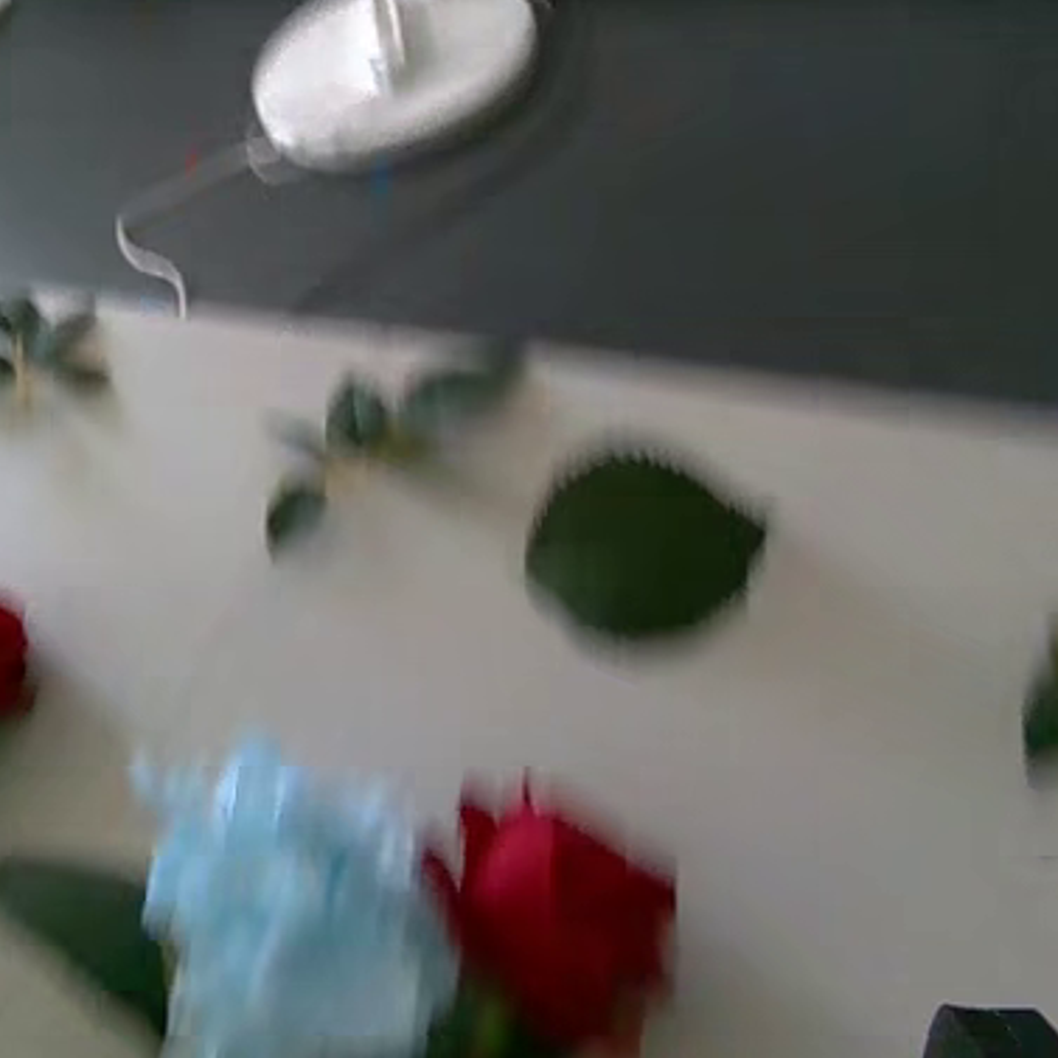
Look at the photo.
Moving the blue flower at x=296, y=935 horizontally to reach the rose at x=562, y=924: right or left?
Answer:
right
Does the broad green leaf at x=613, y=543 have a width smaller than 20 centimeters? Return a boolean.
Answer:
true
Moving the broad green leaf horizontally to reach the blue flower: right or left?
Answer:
left
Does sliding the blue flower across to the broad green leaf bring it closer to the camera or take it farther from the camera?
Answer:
farther
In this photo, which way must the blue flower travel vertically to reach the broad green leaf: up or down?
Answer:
up
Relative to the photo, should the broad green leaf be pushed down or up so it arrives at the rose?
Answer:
down
